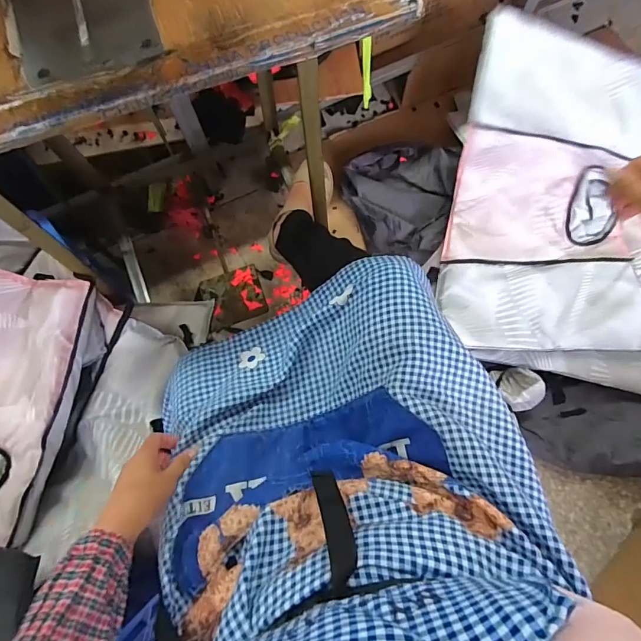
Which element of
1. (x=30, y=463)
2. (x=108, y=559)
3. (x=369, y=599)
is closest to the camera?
(x=369, y=599)

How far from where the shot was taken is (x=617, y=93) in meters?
0.903

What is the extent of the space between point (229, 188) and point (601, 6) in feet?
4.541

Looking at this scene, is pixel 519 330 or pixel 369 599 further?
pixel 519 330

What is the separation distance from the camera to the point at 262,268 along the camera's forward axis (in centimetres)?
115.1

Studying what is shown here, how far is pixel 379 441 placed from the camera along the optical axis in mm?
491

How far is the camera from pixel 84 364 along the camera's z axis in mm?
739

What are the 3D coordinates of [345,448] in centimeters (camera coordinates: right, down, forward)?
(2.9, 14.6, 48.6)

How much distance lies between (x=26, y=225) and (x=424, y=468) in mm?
595

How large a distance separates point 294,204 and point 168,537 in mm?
649

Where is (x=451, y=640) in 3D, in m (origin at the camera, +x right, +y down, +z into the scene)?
(0.066, 0.161, 0.218)

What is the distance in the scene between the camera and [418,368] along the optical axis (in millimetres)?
483

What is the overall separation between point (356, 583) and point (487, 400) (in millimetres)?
255

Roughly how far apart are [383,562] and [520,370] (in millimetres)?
797

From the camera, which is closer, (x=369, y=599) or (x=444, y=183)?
(x=369, y=599)

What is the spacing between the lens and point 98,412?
729 mm

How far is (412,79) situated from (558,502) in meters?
1.172

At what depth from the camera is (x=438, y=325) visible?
499 millimetres

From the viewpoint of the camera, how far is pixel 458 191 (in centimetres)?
103.9

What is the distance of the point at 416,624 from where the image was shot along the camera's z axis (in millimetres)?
242

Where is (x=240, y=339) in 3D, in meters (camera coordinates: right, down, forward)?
(-0.119, 0.027, 0.621)

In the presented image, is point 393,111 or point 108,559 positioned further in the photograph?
point 393,111

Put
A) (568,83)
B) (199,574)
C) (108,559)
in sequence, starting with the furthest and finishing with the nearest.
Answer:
(568,83), (199,574), (108,559)
